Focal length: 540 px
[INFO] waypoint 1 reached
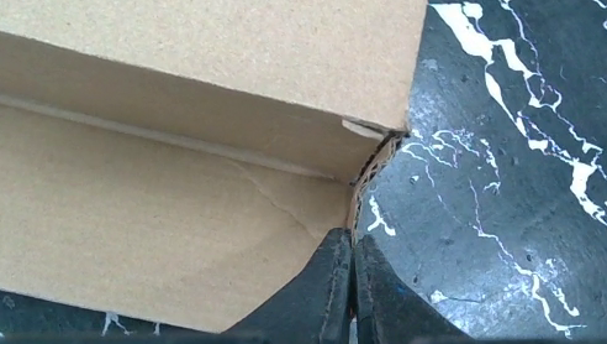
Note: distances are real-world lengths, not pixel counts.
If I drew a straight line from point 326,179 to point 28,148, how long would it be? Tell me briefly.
9.8 centimeters
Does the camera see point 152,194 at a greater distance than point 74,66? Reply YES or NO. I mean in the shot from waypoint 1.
YES.
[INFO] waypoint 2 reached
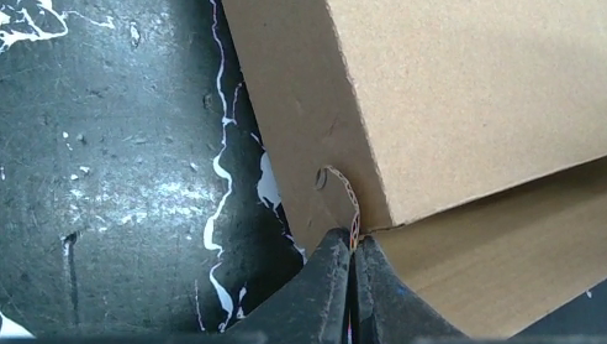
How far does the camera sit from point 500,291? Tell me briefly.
Maybe 16.6 centimeters.
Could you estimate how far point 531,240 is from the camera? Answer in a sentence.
The camera is 19.2 centimeters from point 531,240.
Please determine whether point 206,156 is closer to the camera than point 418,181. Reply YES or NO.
NO.
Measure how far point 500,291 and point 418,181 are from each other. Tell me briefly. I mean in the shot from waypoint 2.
Close to 6.0 centimeters.
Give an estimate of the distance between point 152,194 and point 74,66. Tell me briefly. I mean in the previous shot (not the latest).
roughly 5.3 centimeters
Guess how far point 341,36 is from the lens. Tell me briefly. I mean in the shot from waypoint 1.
13.3 centimeters or so.
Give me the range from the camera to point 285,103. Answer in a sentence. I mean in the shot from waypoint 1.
It's roughly 13.0 centimeters from the lens.
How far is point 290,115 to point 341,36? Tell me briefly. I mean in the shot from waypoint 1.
Best guess: 2.4 centimeters.
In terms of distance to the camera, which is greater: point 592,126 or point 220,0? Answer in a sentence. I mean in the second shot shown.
I think point 220,0.
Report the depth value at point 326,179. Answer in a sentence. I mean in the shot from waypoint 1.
The camera is 18.3 centimeters from point 326,179.
